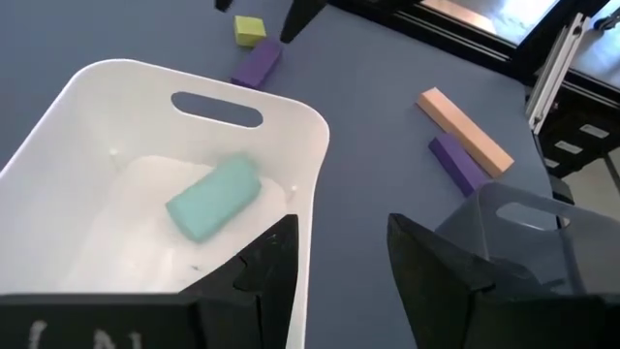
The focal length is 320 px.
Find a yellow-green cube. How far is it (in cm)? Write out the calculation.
Pixel: (250, 33)
Edge pixels: (234, 31), (264, 31)
Apparent span = 264 - 234 = 30 px
Actual span: about 3.1 cm
Depth = focal length * actual span / apparent span = 320 * 3.1 / 30 = 33.1 cm
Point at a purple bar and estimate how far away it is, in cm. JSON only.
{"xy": [468, 175], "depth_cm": 29.8}
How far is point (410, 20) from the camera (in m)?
0.429
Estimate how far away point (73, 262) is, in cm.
18.2
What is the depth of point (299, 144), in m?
0.209
